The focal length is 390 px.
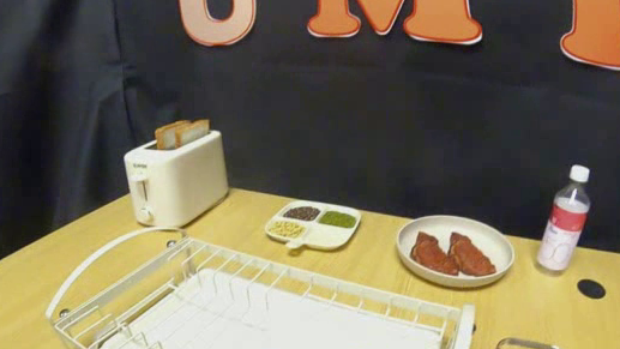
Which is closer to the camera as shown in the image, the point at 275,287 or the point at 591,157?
the point at 275,287

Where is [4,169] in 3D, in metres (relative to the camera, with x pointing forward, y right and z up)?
(0.795, -0.783, 0.038)

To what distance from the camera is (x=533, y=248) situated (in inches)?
24.32

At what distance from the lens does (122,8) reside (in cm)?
96.2

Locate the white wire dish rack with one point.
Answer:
[252, 311]

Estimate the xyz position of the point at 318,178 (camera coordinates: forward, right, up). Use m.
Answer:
(0.889, 0.019, -0.009)

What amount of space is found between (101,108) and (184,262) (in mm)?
708

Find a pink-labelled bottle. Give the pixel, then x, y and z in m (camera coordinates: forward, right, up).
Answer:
(563, 220), at (0.513, 0.394, -0.067)

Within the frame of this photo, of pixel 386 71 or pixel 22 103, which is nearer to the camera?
pixel 386 71

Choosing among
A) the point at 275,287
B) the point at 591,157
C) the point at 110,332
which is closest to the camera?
the point at 110,332

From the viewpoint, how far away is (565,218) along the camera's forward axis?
510 mm

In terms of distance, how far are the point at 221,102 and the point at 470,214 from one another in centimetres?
64.7

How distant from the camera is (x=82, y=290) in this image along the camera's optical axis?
0.484m

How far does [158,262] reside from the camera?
46.4 cm

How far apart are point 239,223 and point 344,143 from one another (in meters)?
0.293

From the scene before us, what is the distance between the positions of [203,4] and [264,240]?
67.1 cm

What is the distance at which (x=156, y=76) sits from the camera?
1.012 metres

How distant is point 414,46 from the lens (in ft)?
2.256

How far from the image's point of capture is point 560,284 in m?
0.506

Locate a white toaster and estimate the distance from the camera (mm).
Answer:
[173,180], 651 mm
